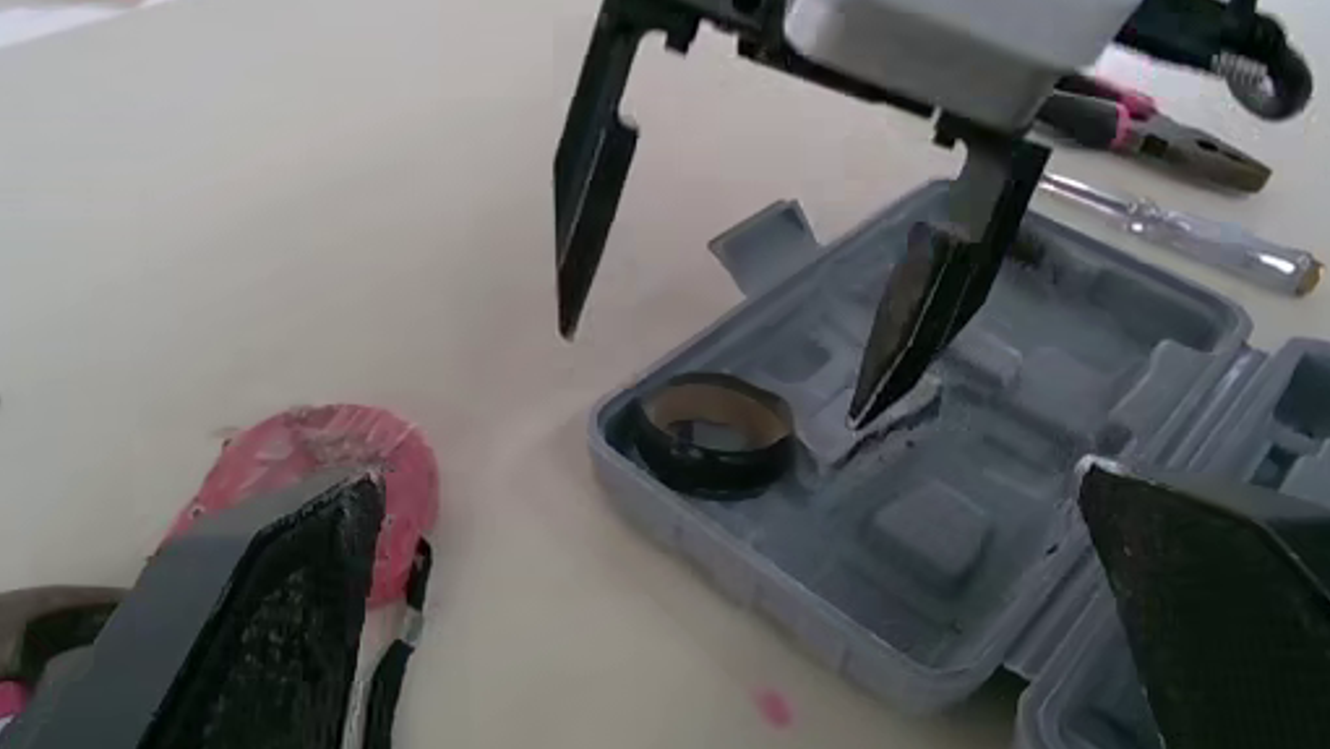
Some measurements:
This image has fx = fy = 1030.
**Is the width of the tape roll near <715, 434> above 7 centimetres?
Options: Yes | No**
No

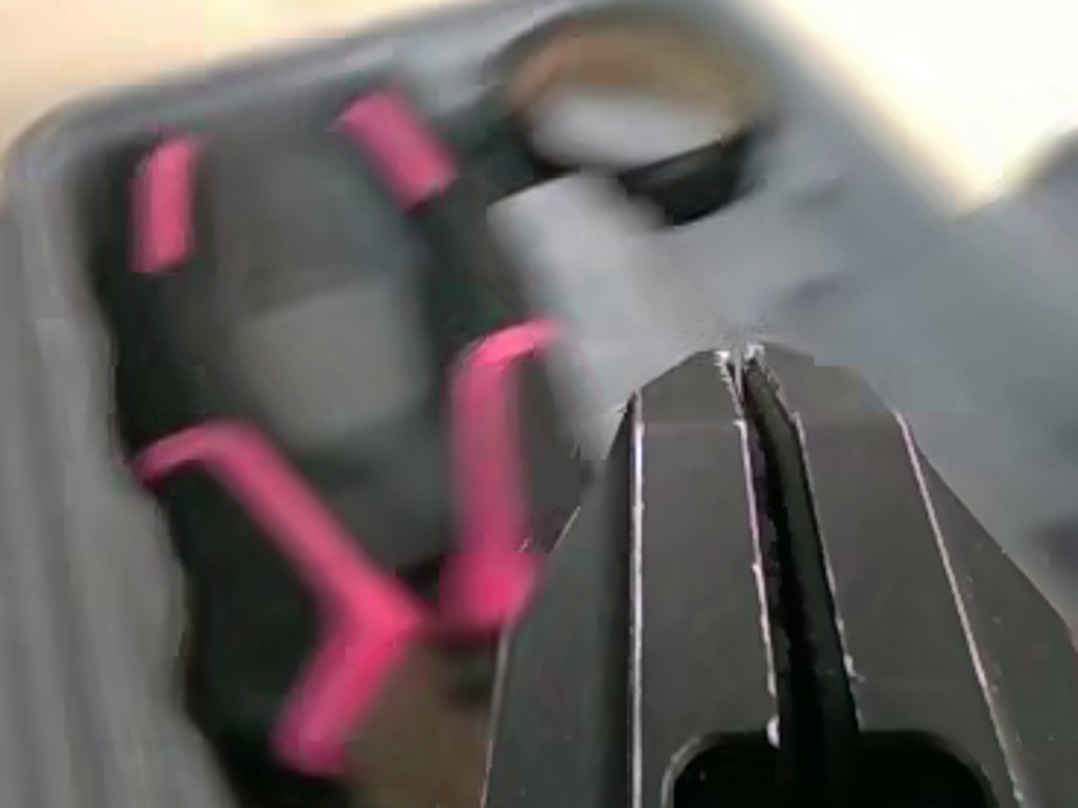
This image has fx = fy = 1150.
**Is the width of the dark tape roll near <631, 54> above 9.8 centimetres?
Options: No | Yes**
No

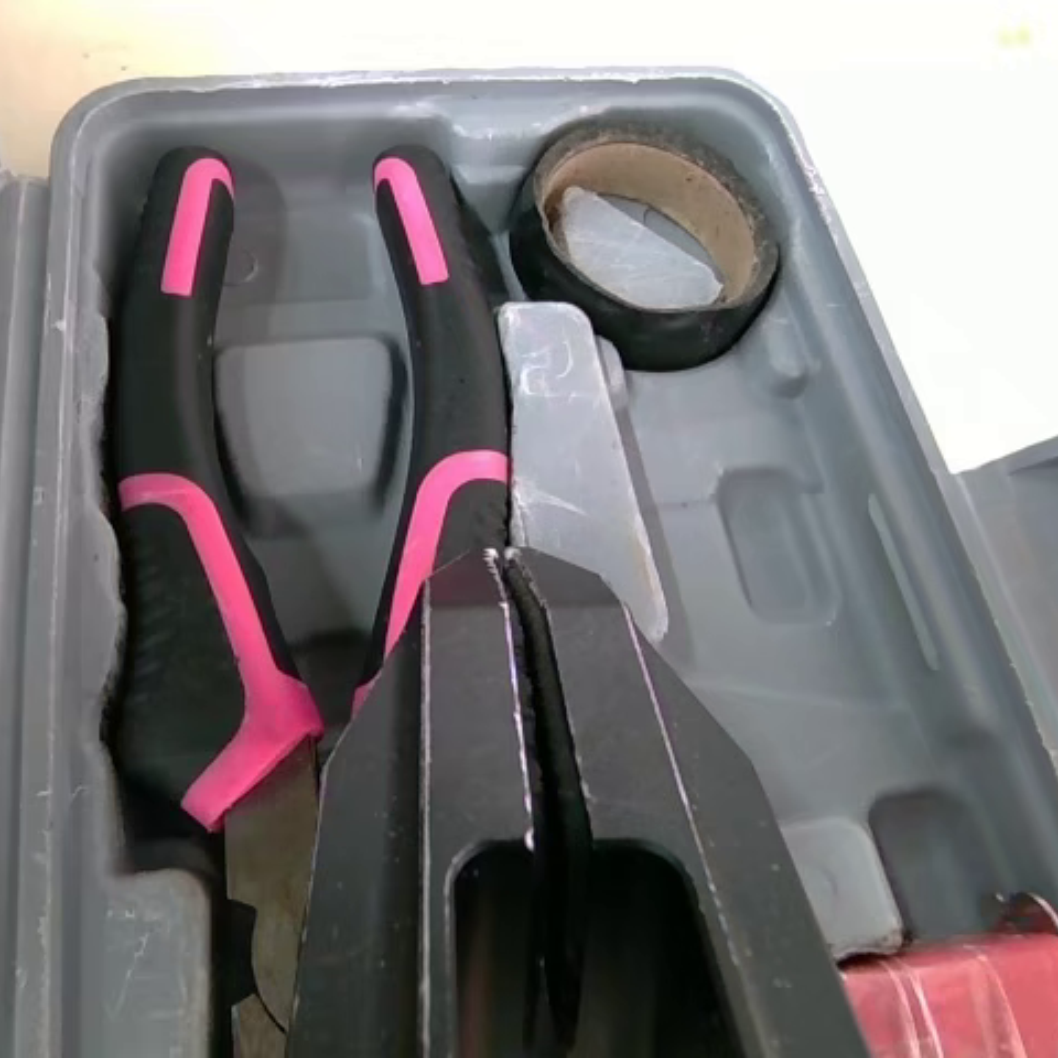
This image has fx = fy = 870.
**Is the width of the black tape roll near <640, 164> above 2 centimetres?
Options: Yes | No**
Yes

